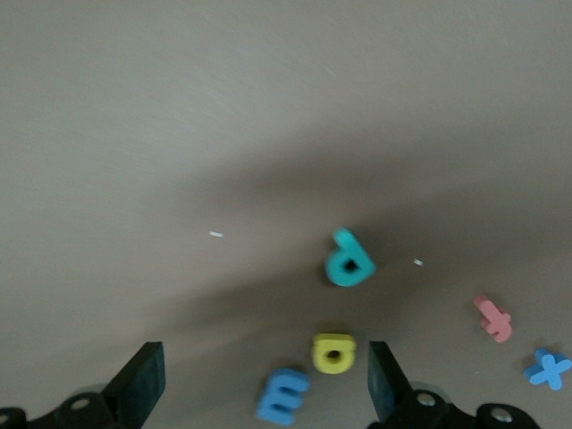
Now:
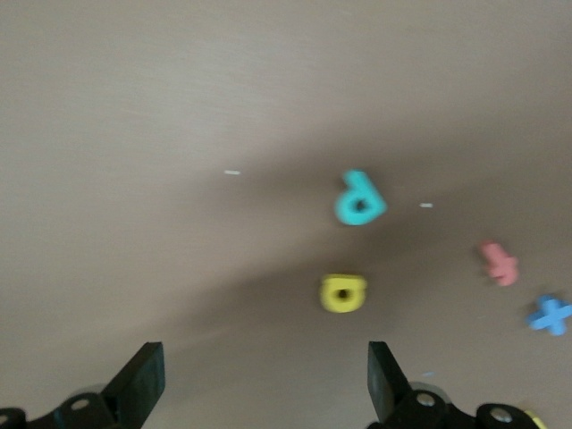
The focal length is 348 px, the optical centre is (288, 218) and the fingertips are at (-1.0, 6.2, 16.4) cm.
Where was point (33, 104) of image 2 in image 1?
out of view
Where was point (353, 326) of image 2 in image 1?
[345, 385]
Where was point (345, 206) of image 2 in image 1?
[334, 266]
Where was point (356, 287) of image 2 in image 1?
[346, 349]
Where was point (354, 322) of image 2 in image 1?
[345, 380]
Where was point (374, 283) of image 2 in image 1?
[363, 342]
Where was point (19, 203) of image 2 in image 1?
out of view
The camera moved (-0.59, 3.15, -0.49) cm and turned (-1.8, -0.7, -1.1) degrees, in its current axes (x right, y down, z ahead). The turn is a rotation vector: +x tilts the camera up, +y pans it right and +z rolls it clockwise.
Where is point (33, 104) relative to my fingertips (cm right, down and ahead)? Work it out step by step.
In image 1: out of view, so can't triangulate
Depth ≈ 20.0 cm
Right of the camera ≈ -14.9 cm
Down from the camera ≈ -6.7 cm
Offset = (right, down, depth) - fingertips = (-14.9, -6.7, 20.0) - (-1.0, 6.2, 16.4) = (-13.9, -12.9, 3.6) cm
Between the fingers? no
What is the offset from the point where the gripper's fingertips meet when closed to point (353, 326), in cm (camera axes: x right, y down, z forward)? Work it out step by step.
In image 1: (345, 385)
Lens distortion: small
Without the rotation = (345, 385) rotated by (1.8, 0.7, 1.1) degrees = (345, 373)
Disparity in y = 373 - 326 = 47 px
Pixels from centre = 373 - 218 = 155 px
Depth = (focal length × move down - pixels from centre × move ahead) / disparity = (348 × 3.15 - 155 × (-0.49)) / 47 = (1096.2 - (-75.95)) / 47 = 1172.15 / 47 = 24.9 cm
Right of the camera = (x - centre x) × depth / focal length = (353 - 288) × 24.9 / 348 = 4.7 cm
Down from the camera = (y - centre y) × depth / focal length = (326 - 218) × 24.9 / 348 = 7.7 cm
Offset = (right, down, depth) - fingertips = (4.7, 7.7, 24.9) - (-1.0, 6.2, 16.4) = (5.7, 1.5, 8.5) cm
Between the fingers? no
